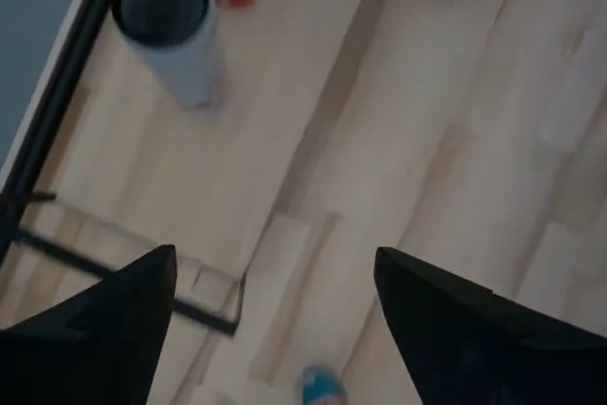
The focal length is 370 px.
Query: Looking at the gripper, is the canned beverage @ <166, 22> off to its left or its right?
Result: left
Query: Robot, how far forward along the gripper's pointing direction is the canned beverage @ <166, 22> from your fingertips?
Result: 127 millimeters
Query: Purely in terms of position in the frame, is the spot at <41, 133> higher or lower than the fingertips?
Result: higher
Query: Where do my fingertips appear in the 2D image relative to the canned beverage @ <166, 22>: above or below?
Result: below
